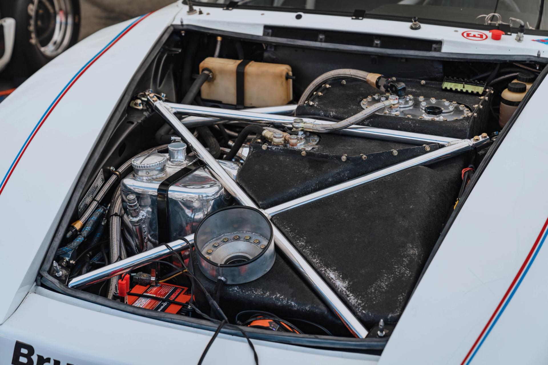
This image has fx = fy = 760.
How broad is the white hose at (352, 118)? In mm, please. 21
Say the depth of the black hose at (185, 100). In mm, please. 2327
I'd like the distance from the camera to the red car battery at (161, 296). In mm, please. 1743
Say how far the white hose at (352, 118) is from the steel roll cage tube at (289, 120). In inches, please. 7.3
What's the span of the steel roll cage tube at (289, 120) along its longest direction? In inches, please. 32.3
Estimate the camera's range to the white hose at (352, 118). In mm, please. 1980
